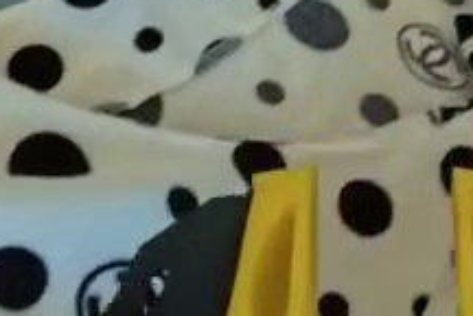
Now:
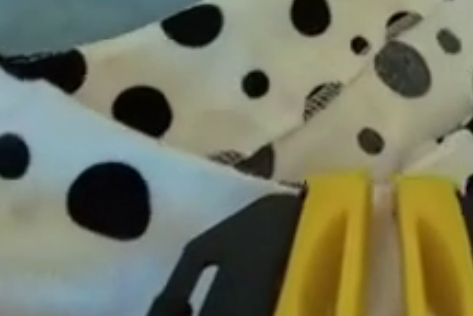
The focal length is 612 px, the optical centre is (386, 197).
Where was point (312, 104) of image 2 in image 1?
[207, 57]
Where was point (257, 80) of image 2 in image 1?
[149, 36]
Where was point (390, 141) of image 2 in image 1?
[293, 92]
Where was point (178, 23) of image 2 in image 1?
out of view
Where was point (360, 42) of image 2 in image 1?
out of view
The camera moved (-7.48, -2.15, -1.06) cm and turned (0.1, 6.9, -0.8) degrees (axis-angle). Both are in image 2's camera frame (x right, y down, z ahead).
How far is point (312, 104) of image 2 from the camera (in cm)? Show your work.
Match in image 1: (207, 57)
Lens distortion: too large to triangulate
Estimated depth: about 25.1 cm
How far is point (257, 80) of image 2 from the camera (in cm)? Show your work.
Match in image 1: (149, 36)
Lens distortion: too large to triangulate
Estimated depth: about 23.7 cm
